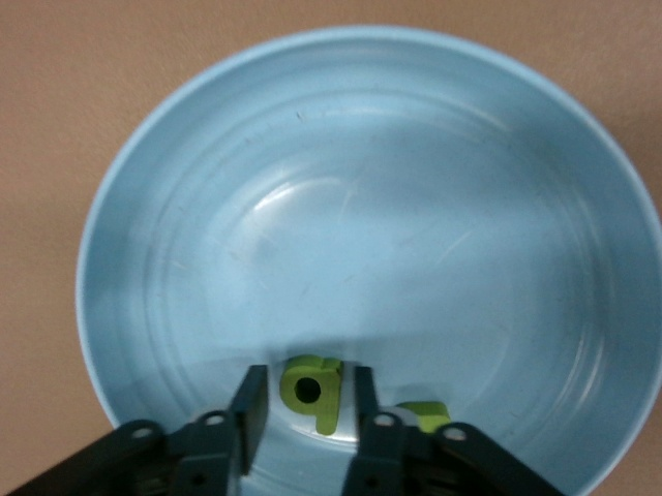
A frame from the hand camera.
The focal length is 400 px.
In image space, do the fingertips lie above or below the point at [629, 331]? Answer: below
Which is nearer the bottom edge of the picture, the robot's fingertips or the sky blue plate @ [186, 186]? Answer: the robot's fingertips
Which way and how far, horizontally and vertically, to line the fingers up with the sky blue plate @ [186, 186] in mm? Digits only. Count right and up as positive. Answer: (-43, 88)
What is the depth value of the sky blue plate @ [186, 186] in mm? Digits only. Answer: 146
